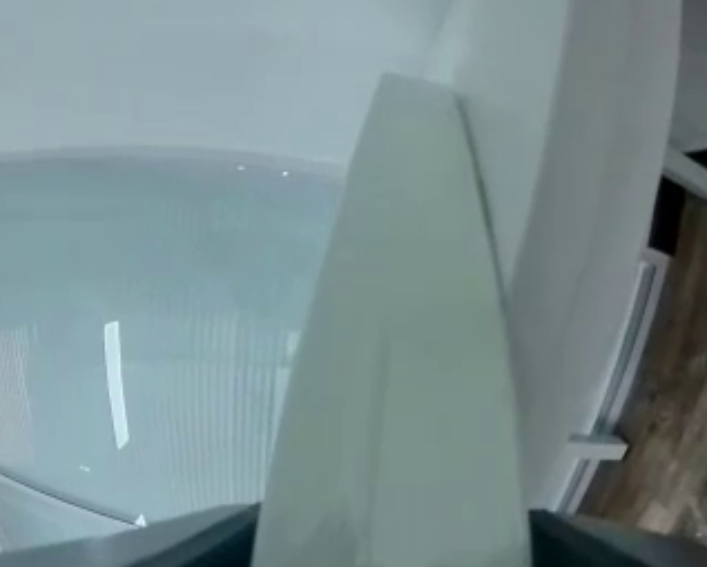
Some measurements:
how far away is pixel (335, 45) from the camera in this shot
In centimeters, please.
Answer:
65.2 cm
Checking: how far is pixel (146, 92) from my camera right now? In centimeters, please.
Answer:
70.4 cm
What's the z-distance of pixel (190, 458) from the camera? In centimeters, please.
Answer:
84.5 cm
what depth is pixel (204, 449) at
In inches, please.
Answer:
32.9 in
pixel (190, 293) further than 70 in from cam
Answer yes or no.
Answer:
No
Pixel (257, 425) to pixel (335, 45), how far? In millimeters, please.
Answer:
893 mm
